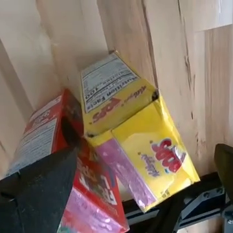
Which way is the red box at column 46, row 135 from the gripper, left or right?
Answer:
left
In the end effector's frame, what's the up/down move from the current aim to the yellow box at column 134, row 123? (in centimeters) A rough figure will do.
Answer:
2 cm up
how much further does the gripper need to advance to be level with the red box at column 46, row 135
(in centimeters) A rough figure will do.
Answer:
3 cm
